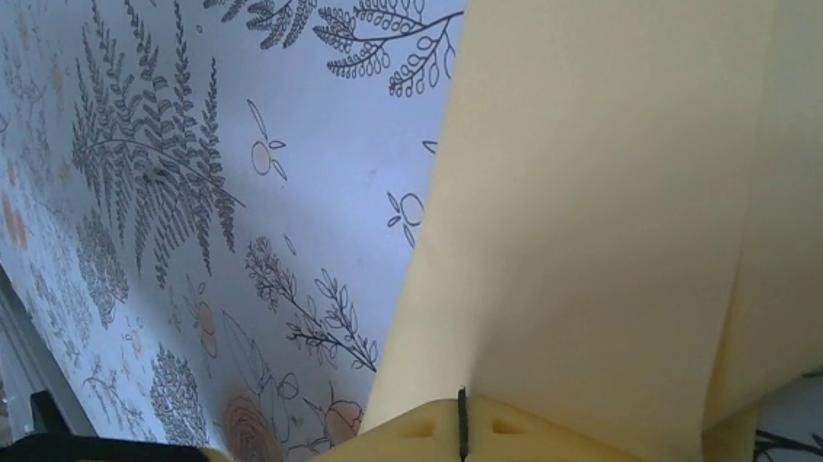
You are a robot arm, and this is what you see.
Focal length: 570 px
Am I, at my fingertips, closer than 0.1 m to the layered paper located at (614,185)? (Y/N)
Y
